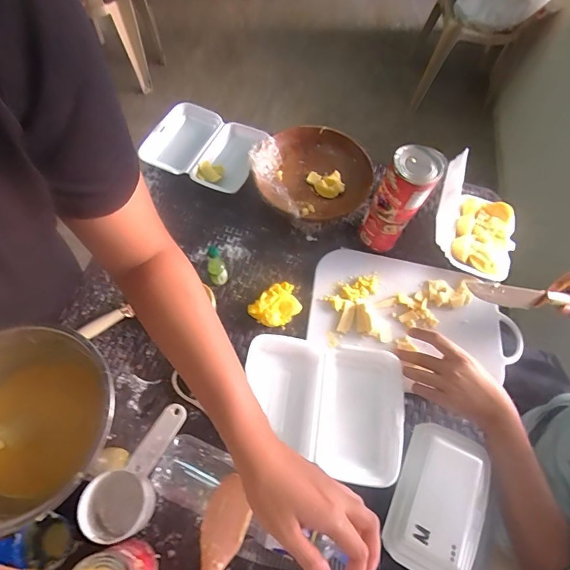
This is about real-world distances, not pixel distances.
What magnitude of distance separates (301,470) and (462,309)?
0.437 m

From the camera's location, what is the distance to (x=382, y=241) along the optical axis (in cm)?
66.6

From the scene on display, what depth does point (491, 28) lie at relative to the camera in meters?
1.209

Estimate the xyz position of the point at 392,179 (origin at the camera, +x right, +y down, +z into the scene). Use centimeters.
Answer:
(16.1, -15.8, 55.8)

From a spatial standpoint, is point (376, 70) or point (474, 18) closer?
point (474, 18)

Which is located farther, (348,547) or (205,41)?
(205,41)

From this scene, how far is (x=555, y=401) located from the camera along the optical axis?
29.39 inches

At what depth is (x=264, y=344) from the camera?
1.891 feet

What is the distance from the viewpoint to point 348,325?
628mm

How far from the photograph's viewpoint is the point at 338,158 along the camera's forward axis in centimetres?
75.3

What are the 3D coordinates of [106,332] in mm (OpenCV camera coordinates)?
(-291, 77, 606)

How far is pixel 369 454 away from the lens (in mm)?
527

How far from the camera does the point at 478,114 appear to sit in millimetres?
1534

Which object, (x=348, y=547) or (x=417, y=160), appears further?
(x=417, y=160)

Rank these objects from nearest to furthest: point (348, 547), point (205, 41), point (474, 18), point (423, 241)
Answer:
point (348, 547), point (423, 241), point (474, 18), point (205, 41)

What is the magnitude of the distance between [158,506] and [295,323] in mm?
327

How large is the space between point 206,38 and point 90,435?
2.108 meters

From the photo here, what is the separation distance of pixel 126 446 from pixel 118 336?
0.170 m

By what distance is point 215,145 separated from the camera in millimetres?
801

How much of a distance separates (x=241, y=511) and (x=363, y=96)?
1.855 meters

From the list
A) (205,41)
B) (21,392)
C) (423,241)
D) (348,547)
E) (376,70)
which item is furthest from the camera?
(205,41)

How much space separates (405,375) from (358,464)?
14.4 cm

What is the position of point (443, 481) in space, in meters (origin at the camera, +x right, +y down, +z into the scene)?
(0.208, 0.258, 0.495)
